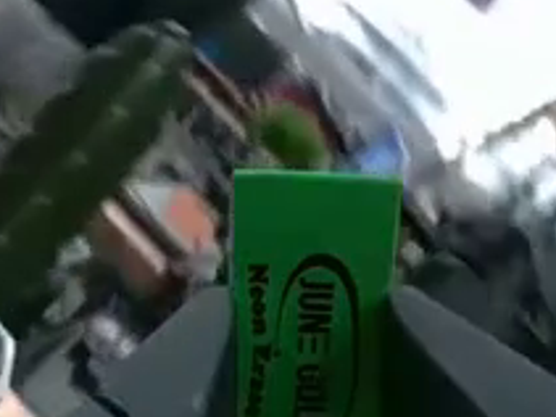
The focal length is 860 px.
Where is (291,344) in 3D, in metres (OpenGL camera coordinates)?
(0.001, -0.016, -0.100)

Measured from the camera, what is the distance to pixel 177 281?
1683 millimetres

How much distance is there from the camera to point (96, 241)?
1661mm

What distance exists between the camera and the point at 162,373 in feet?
0.26

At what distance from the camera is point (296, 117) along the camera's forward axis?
2.48m

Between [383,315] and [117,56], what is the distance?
41.8 cm

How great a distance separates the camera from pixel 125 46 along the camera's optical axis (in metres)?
0.50

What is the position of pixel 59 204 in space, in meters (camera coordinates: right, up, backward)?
(-0.126, 0.002, -0.486)

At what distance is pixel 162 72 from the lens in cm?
49.3

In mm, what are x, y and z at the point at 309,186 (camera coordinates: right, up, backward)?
(4, 3, -99)

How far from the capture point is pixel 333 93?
5401 millimetres

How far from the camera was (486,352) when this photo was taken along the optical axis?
8.6 cm

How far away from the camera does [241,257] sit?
3.86 inches

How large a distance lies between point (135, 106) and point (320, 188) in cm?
40.3

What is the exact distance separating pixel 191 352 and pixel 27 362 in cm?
268.8
